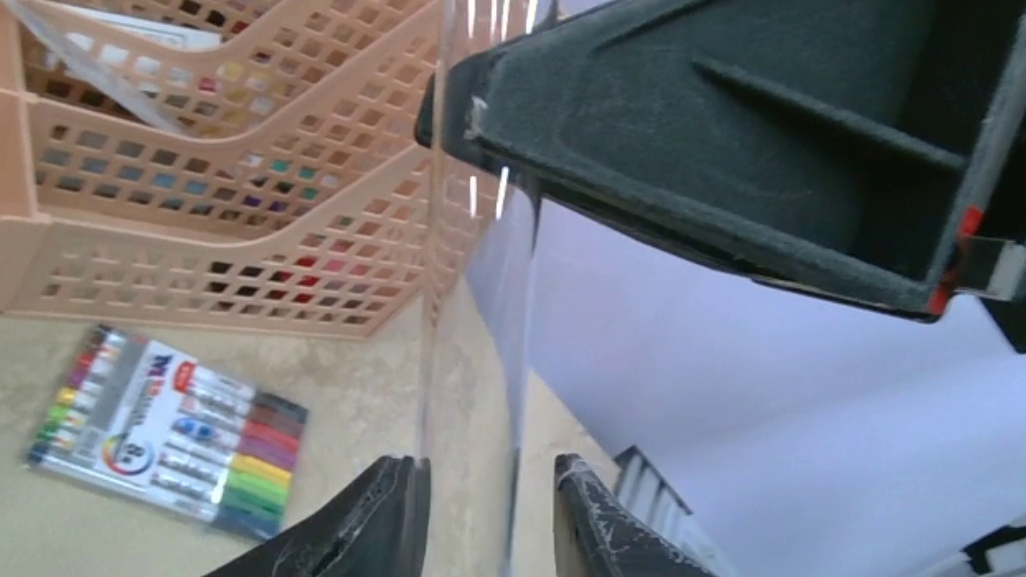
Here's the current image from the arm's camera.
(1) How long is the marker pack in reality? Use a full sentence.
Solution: Lengthwise, the marker pack comes in at around 5.5 in.
